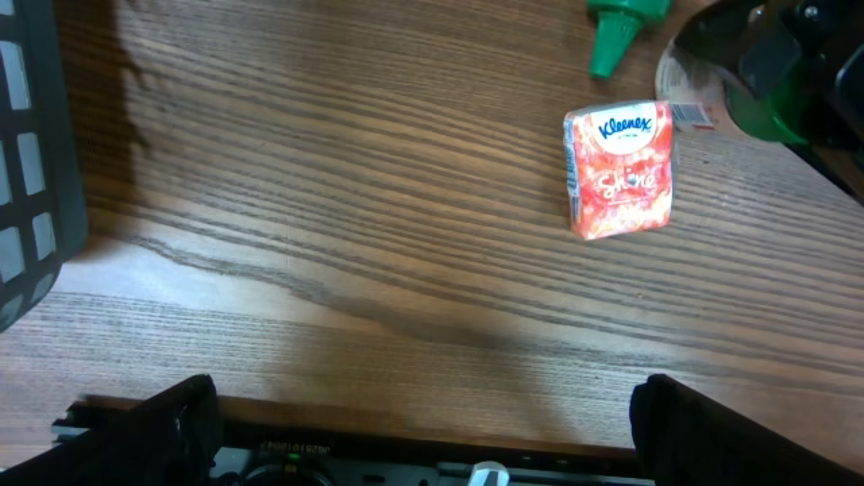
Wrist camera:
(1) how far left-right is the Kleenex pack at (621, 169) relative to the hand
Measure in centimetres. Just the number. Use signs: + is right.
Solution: +10.6
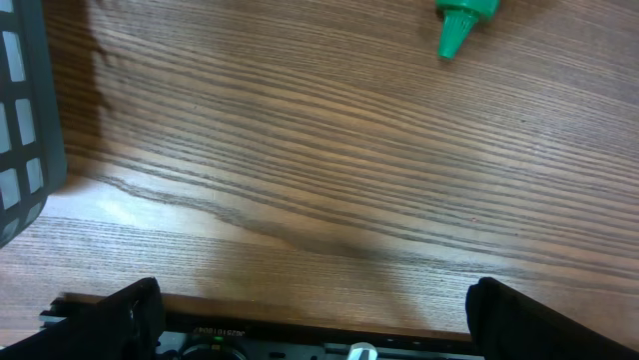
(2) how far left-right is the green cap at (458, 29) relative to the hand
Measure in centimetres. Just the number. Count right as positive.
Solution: +9.8
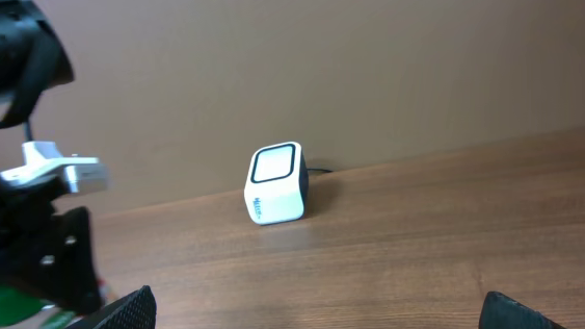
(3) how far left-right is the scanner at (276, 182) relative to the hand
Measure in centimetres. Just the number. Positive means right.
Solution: -6.4
